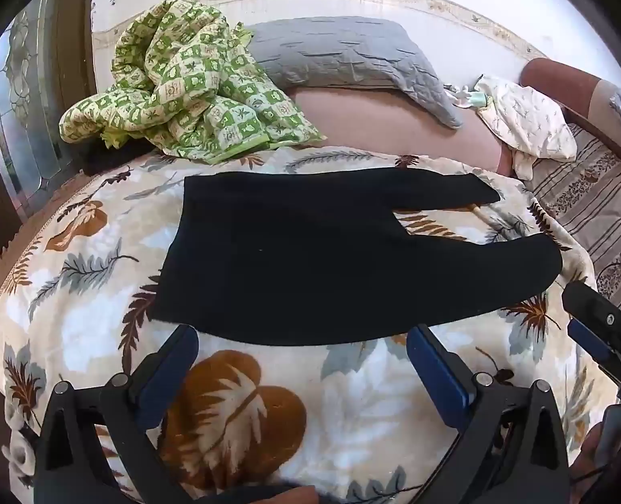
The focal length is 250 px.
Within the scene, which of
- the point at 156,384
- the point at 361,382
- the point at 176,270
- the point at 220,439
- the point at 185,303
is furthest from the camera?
the point at 176,270

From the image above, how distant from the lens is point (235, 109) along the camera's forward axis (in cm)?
42.8

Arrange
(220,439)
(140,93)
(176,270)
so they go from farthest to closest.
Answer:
1. (140,93)
2. (176,270)
3. (220,439)

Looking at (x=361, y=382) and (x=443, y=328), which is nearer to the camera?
(x=361, y=382)

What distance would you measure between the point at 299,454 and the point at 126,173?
1.934 feet

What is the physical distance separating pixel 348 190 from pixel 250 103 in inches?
11.98

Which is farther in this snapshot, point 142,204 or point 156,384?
point 142,204

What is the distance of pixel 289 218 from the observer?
28.6cm

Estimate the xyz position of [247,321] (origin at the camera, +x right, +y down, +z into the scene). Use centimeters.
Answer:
(-5.5, 6.0, 20.6)

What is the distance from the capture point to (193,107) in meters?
0.410

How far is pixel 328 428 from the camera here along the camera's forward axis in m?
0.149

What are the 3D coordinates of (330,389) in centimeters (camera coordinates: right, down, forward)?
(1.7, 10.6, 17.1)

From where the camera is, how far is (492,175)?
1.756 feet

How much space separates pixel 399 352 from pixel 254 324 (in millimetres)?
130

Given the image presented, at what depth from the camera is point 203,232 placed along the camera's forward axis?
0.271 meters

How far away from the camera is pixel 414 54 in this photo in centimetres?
41.5

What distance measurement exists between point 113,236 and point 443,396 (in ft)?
1.295

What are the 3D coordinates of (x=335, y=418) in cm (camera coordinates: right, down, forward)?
(2.0, 12.5, 15.5)

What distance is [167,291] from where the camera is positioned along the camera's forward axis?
0.697ft

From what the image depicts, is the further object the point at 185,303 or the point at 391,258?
the point at 391,258

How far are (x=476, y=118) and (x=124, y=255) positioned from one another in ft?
2.777

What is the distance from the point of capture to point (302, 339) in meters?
0.200

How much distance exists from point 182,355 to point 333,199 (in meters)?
0.281
